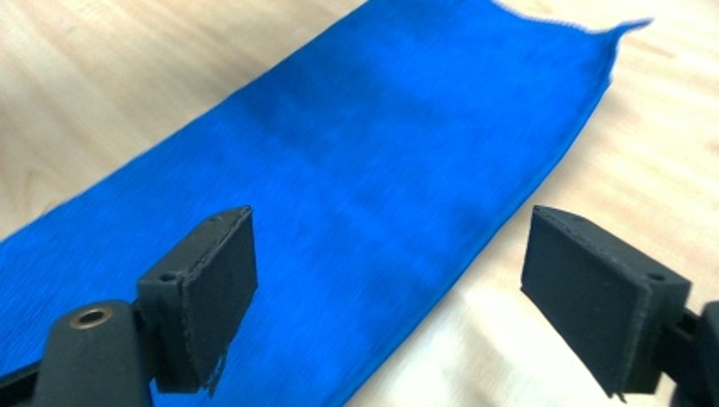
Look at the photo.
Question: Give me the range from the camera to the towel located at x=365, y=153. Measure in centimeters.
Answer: 17.9 cm

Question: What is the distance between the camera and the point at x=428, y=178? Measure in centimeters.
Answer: 16.9 cm

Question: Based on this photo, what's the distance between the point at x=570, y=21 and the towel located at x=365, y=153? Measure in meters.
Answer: 0.161 m

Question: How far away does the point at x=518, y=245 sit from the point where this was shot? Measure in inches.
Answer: 5.9 in

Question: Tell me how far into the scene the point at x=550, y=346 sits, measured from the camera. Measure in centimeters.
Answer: 13.0 cm

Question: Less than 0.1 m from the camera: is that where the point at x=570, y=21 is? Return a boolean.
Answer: false

